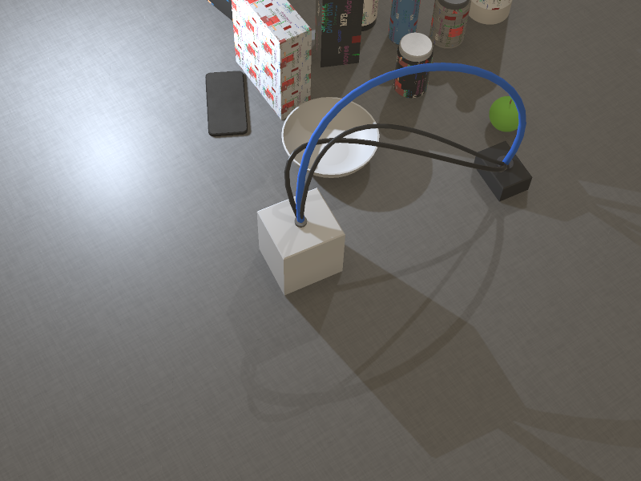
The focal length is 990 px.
The z-distance from the camera to the phone at <226, 103> is 1.83 m.
The depth of the jar at <413, 55> is 1.76 m.
Seen from the camera, the box at <274, 51> lies at a depth of 1.69 m.
Between the bowl at <340, 153> and the jar at <413, 55>, the distance is 0.22 m.
Comparing the spot at pixel <345, 113> with the spot at pixel <104, 355>, the object at greater depth is the spot at pixel <345, 113>.
Measured point to point, the phone at <226, 103> and the box at <274, 51> are 0.18 m apart.
The bowl at <340, 153> sits 1.78 m from the camera.
